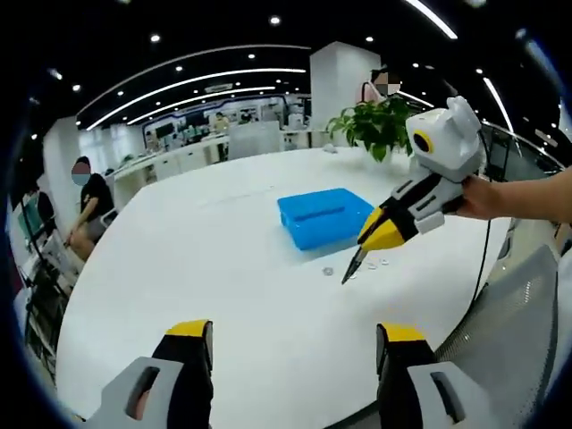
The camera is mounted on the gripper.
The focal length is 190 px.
Is the container at (323, 217) set back farther from the camera than point (326, 288)? yes
Does the washers at (328, 271) fall at a range of less than 600 millimeters from the camera? yes
Which has the larger depth value, the potted plant at (375, 125) or the tweezers at (350, 269)? the potted plant
Report the point-to-point distance between point (326, 288) and the potted plant at (375, 125). about 579 millimeters
How far into the scene is point (274, 95), counting from the camera? about 4005 millimeters
How far are the washers at (328, 271) and point (374, 264) from each other? about 82 millimeters
